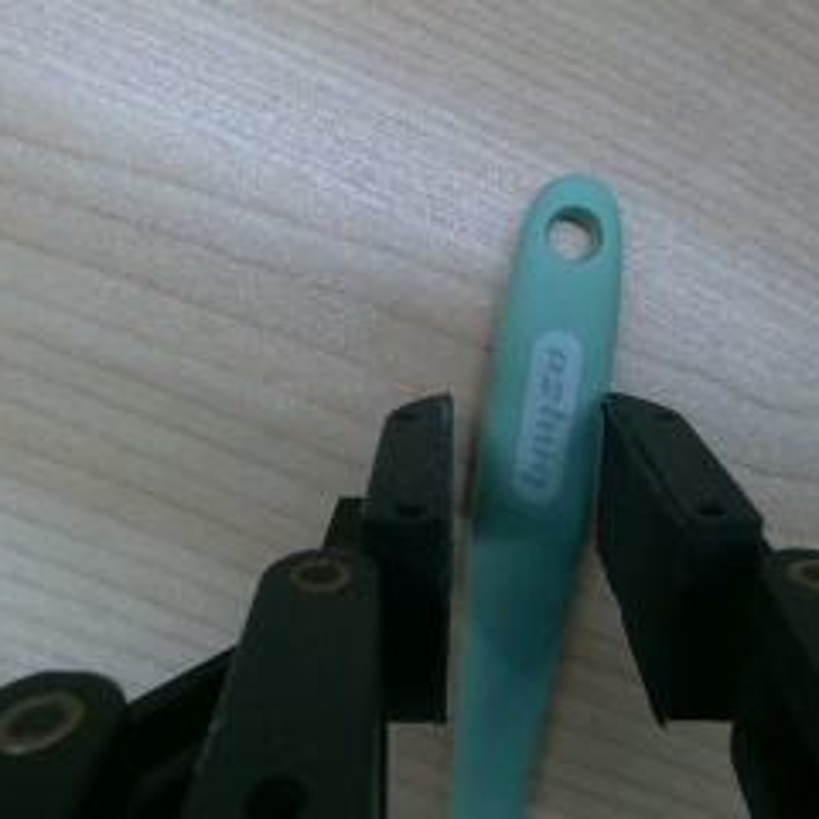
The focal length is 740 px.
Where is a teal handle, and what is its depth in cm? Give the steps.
Position in the image: (561, 312)
Opposite edges: (477, 490), (588, 507)
Span in pixels = √((588 - 477)² + (507 - 490)²) = 112 px
Real span ≈ 1.4 cm
Distance = focal length × real span / span in pixels = 740 × 1.4 / 112 = 9.2 cm
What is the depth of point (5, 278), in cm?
11.2
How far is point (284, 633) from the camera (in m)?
0.062
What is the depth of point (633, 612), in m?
0.086
